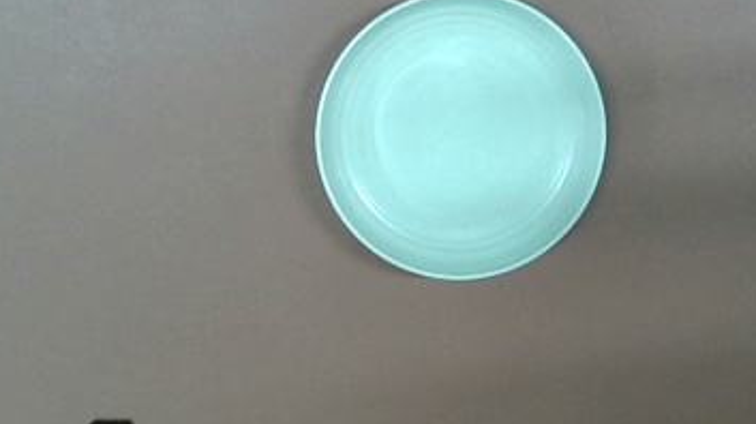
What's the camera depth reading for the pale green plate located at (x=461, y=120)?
Around 53.9cm.
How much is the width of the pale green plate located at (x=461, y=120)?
I'd estimate 18.3cm.
